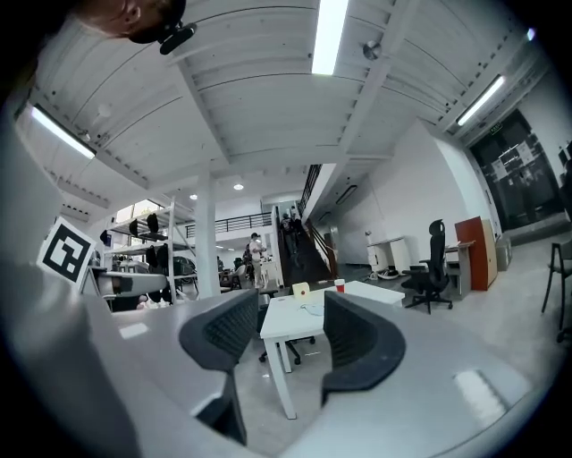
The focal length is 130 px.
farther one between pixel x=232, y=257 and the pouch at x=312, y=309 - pixel x=232, y=257
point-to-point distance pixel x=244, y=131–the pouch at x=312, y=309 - 7.3 feet
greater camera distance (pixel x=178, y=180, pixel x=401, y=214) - pixel x=401, y=214
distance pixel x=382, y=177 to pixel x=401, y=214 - 3.3 feet
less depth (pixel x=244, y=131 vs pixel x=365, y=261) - pixel x=244, y=131
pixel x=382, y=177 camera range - 9.0 feet
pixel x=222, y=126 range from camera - 4.9 feet
